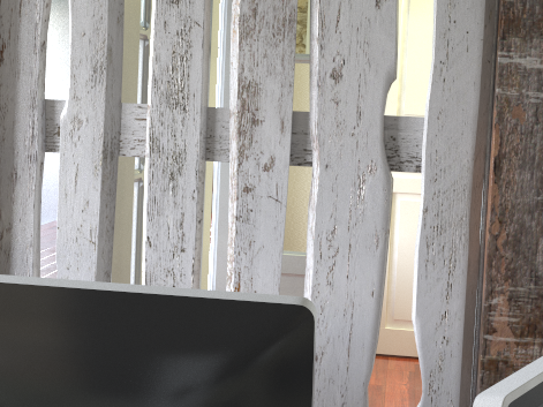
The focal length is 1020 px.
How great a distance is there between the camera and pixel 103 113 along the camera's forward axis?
2246 mm

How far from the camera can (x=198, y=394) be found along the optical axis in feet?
3.53

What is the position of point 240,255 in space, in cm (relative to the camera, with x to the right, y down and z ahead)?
(-7, 11, 224)

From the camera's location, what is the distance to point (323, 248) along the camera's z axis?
2210 millimetres

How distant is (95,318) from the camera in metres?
1.08

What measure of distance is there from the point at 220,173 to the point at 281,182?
2.30 m

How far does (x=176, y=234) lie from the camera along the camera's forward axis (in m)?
2.25

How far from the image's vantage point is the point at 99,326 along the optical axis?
1082 millimetres

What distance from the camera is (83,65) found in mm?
2242

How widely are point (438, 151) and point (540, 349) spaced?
0.46 metres

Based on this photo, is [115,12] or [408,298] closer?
[115,12]

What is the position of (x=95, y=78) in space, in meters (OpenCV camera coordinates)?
(-0.39, -0.28, 2.24)

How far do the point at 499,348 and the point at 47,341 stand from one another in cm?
127

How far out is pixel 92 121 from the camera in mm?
2251

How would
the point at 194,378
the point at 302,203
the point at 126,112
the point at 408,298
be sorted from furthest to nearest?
1. the point at 408,298
2. the point at 302,203
3. the point at 126,112
4. the point at 194,378

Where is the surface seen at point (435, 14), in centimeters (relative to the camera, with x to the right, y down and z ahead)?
(34, -40, 213)

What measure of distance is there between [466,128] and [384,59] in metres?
0.23

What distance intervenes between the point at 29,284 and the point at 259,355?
0.85 feet

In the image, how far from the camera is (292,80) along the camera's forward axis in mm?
2182

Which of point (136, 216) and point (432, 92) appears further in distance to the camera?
point (136, 216)

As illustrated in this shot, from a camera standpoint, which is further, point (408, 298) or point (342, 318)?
point (408, 298)

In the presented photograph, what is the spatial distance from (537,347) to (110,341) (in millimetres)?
1278

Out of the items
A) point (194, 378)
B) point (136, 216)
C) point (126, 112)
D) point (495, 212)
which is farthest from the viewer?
point (136, 216)
